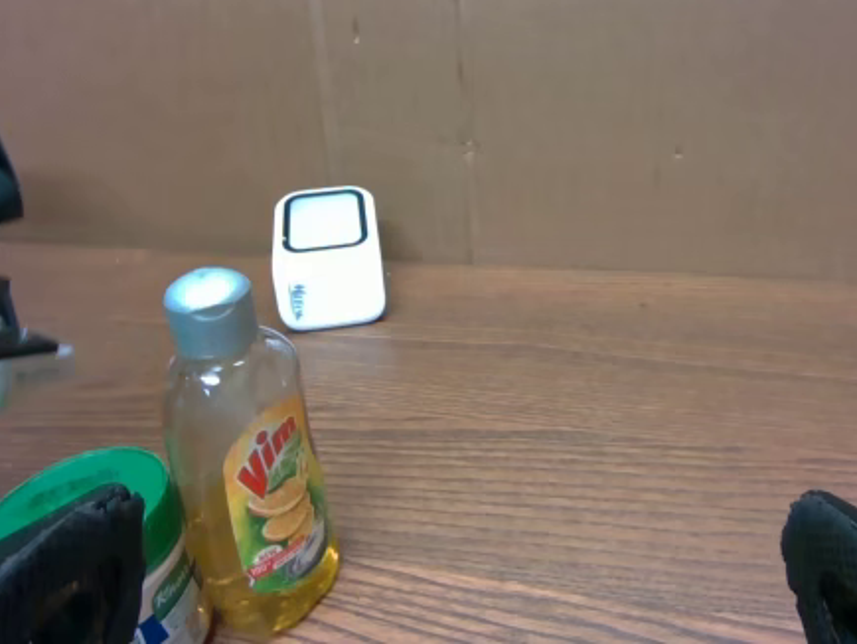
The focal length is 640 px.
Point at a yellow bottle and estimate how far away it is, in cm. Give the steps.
Pixel: (237, 427)
Edges: (170, 466), (308, 435)
Size in pixels = √((308 - 170)² + (466 - 435)²) = 141 px
True size ≈ 5.4 cm
Distance = focal length × true size / size in pixels = 640 × 5.4 / 141 = 24.5 cm
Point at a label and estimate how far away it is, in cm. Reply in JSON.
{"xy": [273, 479], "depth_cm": 25.9}
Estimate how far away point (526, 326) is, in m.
0.536
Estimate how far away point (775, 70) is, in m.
0.520
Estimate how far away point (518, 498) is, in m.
0.357
